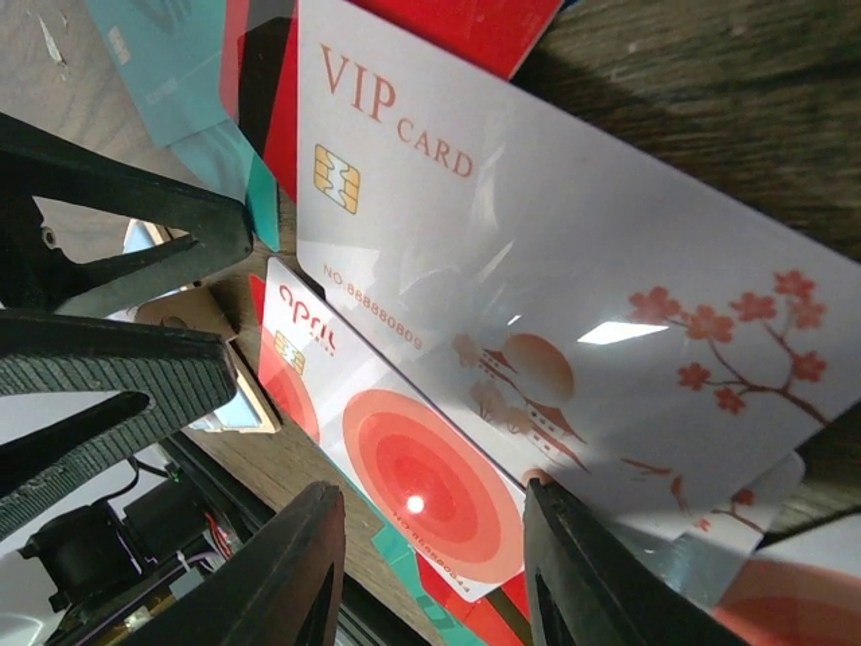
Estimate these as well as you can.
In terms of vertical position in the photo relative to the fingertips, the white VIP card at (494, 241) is further up.
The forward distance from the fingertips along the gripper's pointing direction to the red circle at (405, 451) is 24 millimeters.
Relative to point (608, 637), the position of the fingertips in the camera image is higher.
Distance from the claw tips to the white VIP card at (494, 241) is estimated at 51 millimeters.
